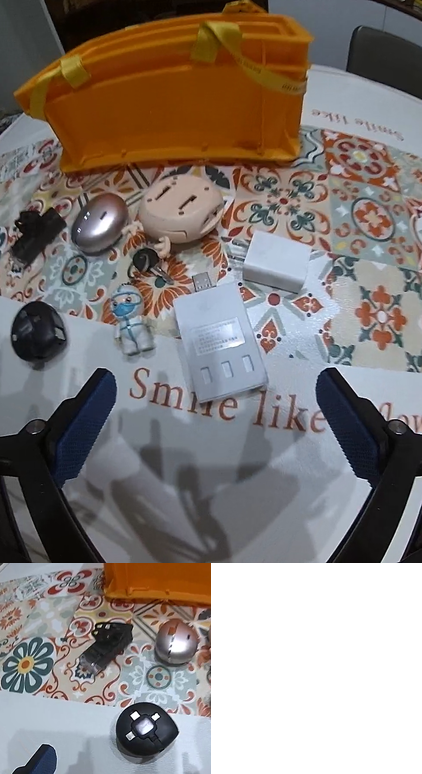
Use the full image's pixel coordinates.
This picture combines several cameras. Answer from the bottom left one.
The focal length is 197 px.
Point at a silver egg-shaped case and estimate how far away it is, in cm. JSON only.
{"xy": [176, 645], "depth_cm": 21.8}
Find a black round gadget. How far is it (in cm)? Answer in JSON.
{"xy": [146, 731], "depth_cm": 17.9}
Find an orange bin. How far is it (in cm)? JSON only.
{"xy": [185, 566], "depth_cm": 23.0}
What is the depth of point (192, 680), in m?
0.23
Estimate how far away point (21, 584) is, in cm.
34.7
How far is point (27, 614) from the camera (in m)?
0.29
